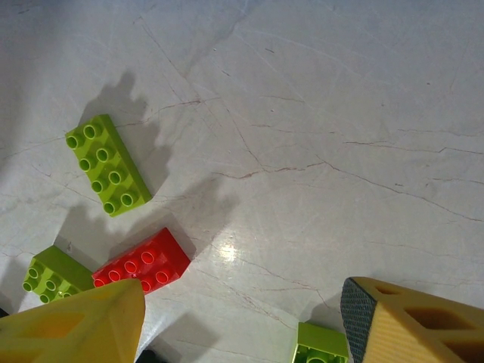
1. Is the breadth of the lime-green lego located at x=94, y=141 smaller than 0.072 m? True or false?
true
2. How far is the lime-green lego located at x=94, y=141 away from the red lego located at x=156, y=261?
0.087 m
